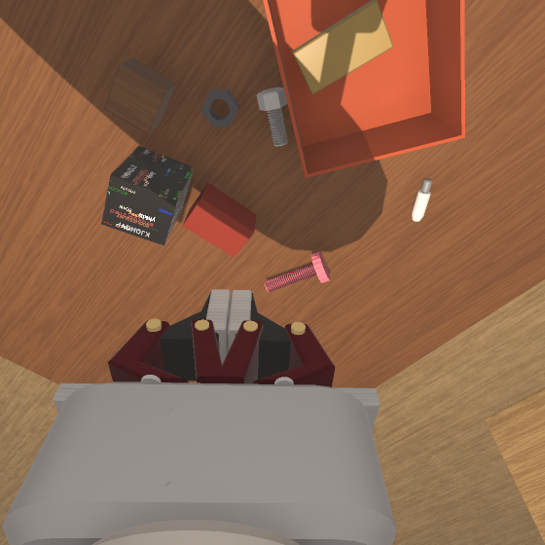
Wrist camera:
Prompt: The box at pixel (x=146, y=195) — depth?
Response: 37.6 cm

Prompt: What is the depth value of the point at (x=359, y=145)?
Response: 39.0 cm

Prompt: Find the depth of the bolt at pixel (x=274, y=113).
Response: 40.1 cm

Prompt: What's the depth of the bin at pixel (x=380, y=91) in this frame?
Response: 40.2 cm

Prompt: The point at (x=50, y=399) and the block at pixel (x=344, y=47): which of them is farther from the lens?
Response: The point at (x=50, y=399)

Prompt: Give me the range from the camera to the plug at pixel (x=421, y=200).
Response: 45.6 cm

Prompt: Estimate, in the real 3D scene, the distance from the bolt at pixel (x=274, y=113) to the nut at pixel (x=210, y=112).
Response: 6.5 cm

